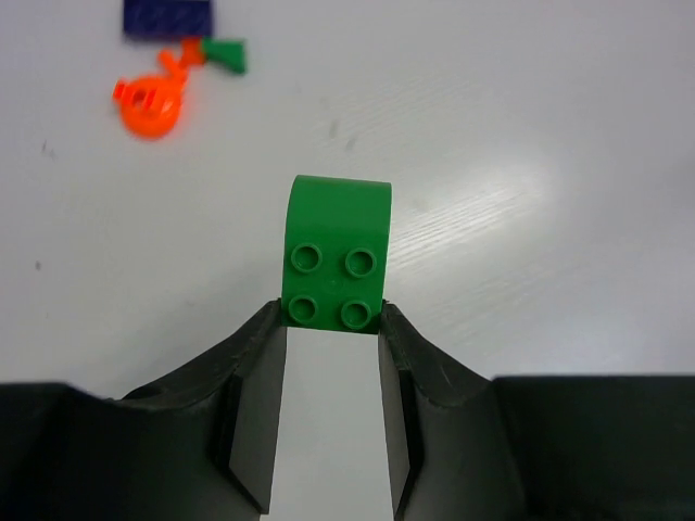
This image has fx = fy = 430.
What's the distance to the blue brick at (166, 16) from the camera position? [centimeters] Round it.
31cm.
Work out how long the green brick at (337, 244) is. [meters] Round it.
0.05m.
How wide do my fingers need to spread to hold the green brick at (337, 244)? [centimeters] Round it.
3cm.
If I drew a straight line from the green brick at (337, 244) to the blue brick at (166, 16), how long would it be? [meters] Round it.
0.28m.
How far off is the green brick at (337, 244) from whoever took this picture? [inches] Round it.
5in.
